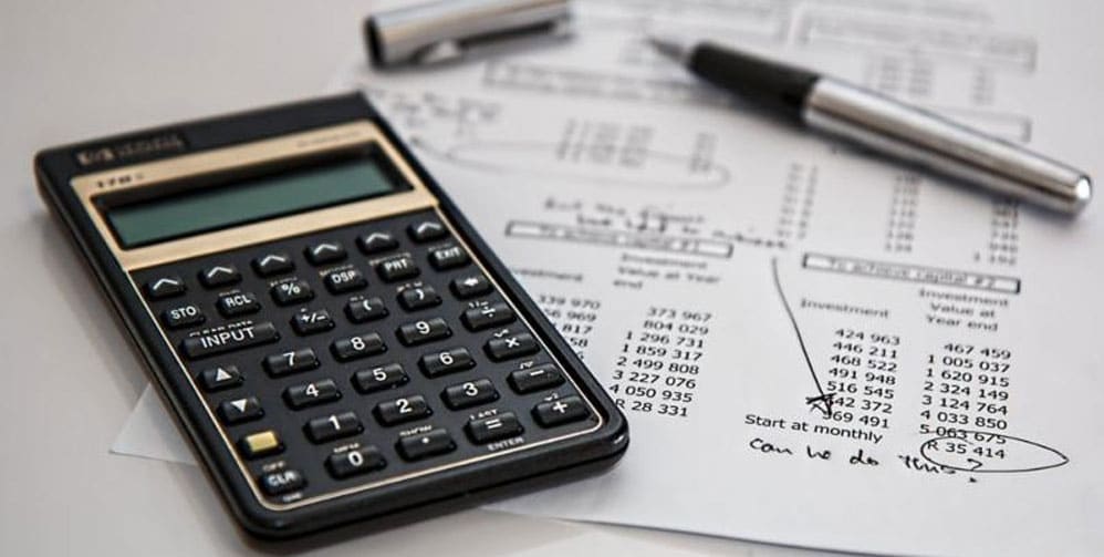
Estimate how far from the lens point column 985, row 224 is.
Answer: 23 inches
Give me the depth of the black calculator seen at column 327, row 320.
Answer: 21 inches
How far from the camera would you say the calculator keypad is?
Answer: 20 inches
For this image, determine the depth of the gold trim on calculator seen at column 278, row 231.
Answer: 22 inches
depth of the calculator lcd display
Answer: 22 inches
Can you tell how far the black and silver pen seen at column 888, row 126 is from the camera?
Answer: 24 inches
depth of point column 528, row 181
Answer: 24 inches
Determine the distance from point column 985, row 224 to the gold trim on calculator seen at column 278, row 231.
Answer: 7 inches
